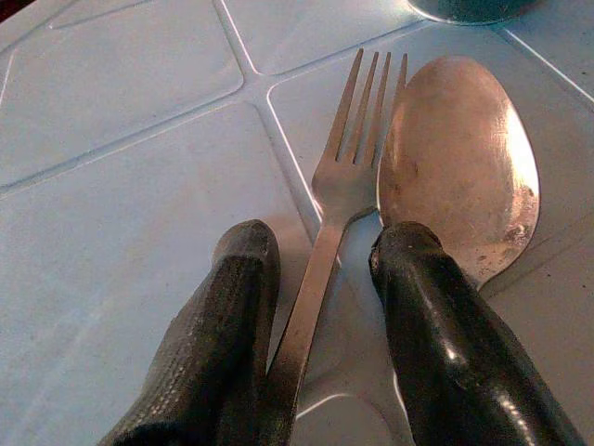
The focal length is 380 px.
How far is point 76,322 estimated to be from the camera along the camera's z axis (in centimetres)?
9.8

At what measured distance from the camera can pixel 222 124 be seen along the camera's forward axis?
0.420 ft

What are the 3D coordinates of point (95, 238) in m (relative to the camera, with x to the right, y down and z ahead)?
(-0.059, 0.006, 0.109)

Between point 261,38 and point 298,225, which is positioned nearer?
point 298,225

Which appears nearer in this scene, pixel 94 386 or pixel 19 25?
pixel 94 386

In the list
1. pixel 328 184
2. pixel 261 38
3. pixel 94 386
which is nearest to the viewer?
pixel 94 386

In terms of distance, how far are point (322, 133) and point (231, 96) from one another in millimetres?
39

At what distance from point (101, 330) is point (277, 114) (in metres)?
0.08

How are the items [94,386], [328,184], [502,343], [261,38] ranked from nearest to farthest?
1. [502,343]
2. [94,386]
3. [328,184]
4. [261,38]

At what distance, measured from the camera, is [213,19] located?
0.537ft

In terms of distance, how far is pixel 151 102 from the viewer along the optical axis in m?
0.14

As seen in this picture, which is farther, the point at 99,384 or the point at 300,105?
the point at 300,105

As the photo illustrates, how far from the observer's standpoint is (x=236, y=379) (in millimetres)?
61

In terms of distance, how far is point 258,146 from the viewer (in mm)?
121

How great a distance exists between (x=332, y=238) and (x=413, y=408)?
45mm

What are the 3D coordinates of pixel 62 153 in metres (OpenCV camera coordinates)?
(-0.080, -0.022, 0.127)

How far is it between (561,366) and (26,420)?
123 millimetres

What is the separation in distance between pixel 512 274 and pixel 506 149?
0.04m

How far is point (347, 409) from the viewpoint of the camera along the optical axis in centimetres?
8.1

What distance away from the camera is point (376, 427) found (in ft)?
0.26

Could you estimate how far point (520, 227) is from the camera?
104 mm

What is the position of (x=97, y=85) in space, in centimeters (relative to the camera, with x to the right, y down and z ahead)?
(-7.8, -5.2, 14.6)

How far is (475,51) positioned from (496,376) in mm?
119
